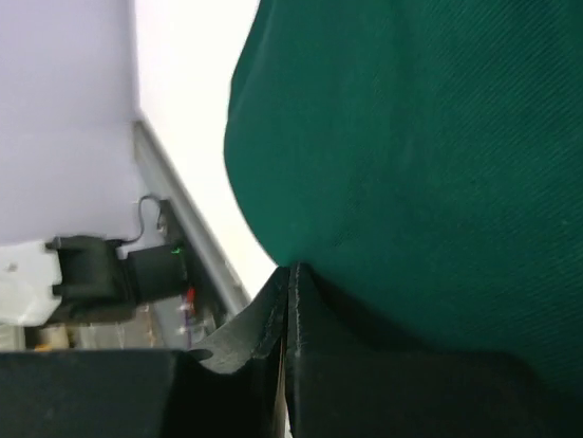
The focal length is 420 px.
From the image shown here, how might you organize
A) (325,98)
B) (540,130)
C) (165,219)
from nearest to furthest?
1. (540,130)
2. (325,98)
3. (165,219)

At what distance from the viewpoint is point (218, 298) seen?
15.33 inches

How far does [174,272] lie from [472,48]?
42.6 centimetres

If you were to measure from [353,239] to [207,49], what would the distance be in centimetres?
26.8

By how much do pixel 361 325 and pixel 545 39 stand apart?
0.08m

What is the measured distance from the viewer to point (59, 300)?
385mm

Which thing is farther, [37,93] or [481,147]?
[37,93]

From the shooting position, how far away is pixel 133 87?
0.64 metres

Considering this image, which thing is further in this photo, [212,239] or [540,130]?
[212,239]

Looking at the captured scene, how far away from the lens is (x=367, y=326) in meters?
0.12

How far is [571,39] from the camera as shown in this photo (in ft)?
0.23

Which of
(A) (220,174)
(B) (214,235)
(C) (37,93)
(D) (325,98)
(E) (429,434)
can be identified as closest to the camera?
(E) (429,434)

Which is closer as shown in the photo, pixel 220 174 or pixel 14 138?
pixel 220 174

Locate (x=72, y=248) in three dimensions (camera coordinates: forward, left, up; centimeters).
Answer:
(40.9, 21.2, -2.8)

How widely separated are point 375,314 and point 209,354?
5.8 centimetres

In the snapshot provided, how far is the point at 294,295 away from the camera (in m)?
0.11

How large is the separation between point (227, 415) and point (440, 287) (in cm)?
6.5

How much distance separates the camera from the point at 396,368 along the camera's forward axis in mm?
32

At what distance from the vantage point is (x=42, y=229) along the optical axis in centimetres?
71.0

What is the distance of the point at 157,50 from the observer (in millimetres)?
470

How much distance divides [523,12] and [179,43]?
37.9 centimetres

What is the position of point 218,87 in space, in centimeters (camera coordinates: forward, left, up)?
(32.6, 5.7, 10.2)

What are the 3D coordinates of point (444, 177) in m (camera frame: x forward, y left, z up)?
(0.093, -0.034, 0.009)
